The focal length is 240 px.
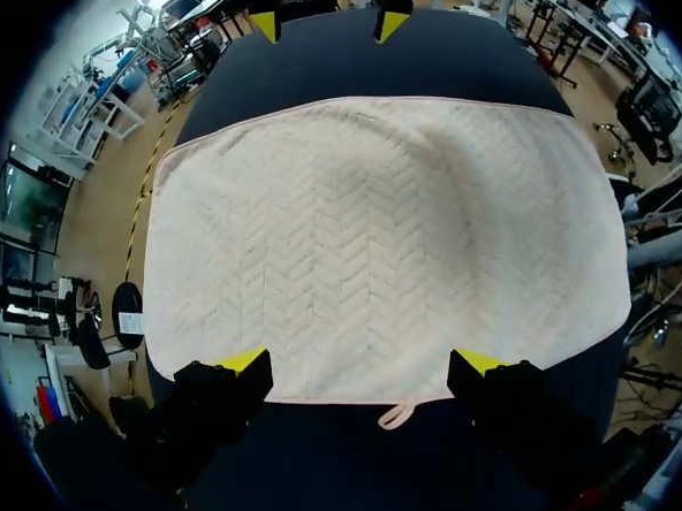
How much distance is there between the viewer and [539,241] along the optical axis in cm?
18.7

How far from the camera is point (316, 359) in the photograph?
0.668ft

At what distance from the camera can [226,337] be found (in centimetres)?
22.3

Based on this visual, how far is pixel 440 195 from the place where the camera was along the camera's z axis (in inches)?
8.49

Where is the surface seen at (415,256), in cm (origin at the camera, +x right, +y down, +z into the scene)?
(6.5, 0.0, 20.9)

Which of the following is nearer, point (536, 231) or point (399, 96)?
point (536, 231)

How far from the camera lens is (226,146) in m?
0.275

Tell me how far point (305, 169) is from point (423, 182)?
0.121 m

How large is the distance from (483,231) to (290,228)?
0.607 ft

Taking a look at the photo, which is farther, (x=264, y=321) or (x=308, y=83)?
(x=308, y=83)

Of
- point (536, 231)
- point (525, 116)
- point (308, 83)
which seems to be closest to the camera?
point (536, 231)

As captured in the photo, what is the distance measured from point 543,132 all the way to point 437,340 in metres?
0.298

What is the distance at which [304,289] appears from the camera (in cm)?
21.9

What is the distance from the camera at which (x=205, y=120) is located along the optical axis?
31.6 cm

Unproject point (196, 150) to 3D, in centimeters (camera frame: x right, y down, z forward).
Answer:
(-21.2, -15.3, 28.7)

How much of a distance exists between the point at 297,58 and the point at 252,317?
40.7 cm

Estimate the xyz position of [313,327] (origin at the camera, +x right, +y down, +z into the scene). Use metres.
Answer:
(-0.025, 0.064, 0.210)

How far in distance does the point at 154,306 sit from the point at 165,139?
1966 millimetres

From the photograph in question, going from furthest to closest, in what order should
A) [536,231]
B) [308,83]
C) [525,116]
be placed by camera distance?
1. [308,83]
2. [525,116]
3. [536,231]

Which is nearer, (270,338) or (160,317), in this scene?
(270,338)

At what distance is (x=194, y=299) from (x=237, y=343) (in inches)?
3.03

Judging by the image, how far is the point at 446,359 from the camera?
184mm

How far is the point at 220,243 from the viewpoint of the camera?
9.71 inches
